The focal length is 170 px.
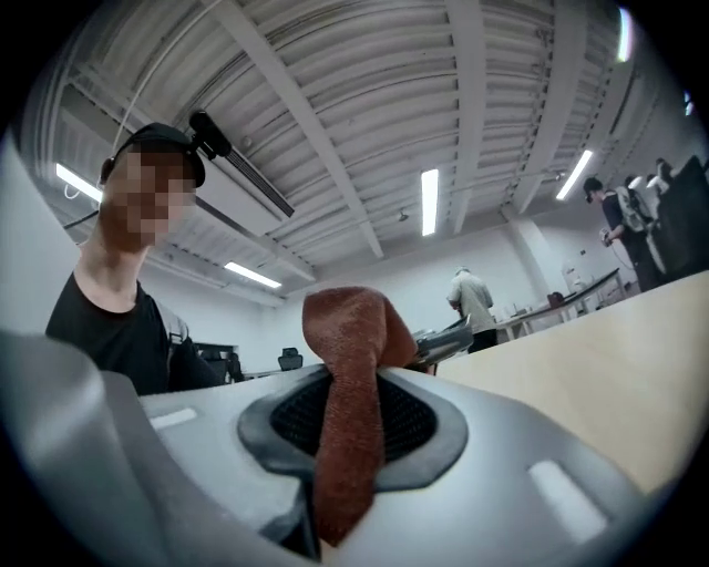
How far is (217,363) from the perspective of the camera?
2051 millimetres

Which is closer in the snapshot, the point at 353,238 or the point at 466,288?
the point at 466,288

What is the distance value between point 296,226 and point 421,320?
9.762 ft

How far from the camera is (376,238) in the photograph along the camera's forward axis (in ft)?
10.510

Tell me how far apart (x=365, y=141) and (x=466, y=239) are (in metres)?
2.934

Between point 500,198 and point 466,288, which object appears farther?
point 500,198

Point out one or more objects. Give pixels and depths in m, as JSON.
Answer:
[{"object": "cloth", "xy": [349, 388], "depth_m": 0.084}]

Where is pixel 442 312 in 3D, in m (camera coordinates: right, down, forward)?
(1.696, 0.573, 3.028)

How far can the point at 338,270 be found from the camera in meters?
4.149

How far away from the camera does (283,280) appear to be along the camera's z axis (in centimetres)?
462.3

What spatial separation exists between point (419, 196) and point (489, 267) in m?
2.066

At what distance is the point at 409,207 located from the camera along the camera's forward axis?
2860 millimetres

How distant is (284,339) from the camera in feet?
13.423

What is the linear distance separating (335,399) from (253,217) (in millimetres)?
2663

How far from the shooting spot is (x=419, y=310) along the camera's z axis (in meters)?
3.207

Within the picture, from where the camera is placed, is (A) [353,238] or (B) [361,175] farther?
(A) [353,238]

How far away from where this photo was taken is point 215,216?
1901 millimetres

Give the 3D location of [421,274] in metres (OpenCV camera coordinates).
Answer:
(1.397, -0.203, 3.411)
